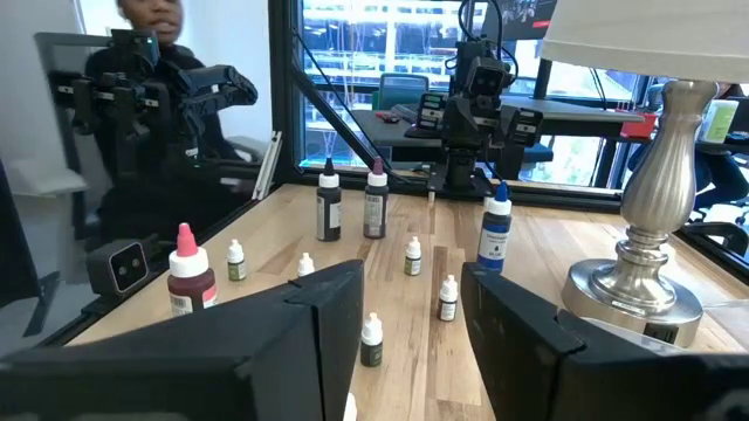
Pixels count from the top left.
Operator: In a sideways sweep starting at the far right edge of the camera view, does the gripper line up with the bottle at (191, 281) after or before its current spot?
Robot: after
Operator: Which side of the bottle at (191, 281) is its far side from the gripper, left or right, as the camera sees it?
Robot: left
Operator: If a vertical crop line were drawn between the white cap at (372, 325) and the red nozzle at (185, 239), which side, right or left, should you keep to retain the white cap at (372, 325)?
Robot: right
Operator: Which half of the photo would a careless crop have to discard to lose the red nozzle at (185, 239), right or left?
Robot: left
